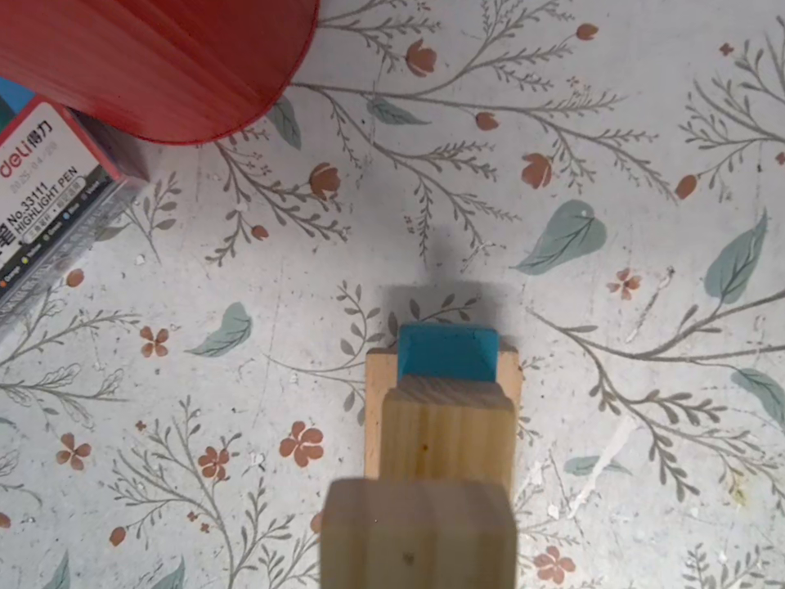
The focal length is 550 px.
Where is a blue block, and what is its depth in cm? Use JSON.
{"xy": [439, 351], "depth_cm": 16.2}
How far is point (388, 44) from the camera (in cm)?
19.9
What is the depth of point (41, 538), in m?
0.225
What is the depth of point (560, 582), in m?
0.210
